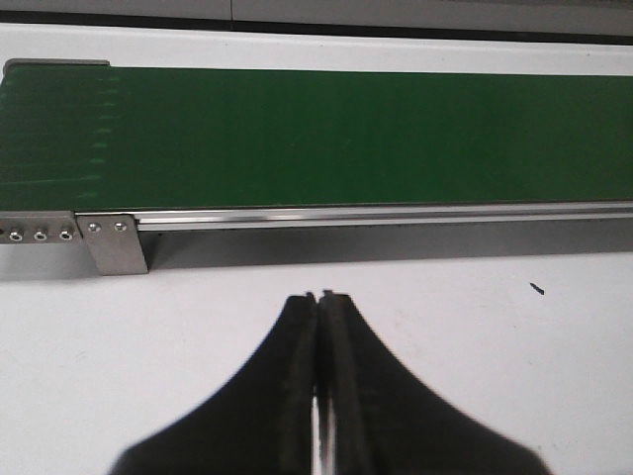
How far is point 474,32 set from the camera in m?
0.611

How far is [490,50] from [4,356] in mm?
580

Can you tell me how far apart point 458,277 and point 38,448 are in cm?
30.6

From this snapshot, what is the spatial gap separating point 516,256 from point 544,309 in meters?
0.049

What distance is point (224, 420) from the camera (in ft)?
0.219

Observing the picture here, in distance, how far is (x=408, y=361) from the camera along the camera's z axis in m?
0.340

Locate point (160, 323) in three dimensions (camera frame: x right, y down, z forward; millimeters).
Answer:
(-108, 74, 337)

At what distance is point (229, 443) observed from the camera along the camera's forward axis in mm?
61

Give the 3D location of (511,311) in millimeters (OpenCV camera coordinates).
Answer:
(149, 73, 374)

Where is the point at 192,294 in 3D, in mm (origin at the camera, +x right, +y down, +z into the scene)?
(-91, 57, 352)

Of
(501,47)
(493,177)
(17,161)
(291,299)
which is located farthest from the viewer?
(501,47)

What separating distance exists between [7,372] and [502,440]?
334mm

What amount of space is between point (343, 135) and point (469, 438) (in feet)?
1.058

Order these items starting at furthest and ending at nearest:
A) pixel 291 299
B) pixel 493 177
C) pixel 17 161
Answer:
pixel 493 177 > pixel 17 161 > pixel 291 299

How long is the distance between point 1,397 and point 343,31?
49.8 cm

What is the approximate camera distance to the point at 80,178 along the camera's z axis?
319 millimetres

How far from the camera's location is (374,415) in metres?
0.069

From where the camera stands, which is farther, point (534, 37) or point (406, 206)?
point (534, 37)

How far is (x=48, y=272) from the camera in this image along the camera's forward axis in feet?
1.150

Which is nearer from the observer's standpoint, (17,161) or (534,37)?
(17,161)

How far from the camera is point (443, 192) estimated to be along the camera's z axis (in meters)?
0.345

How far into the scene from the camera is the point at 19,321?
0.327 metres
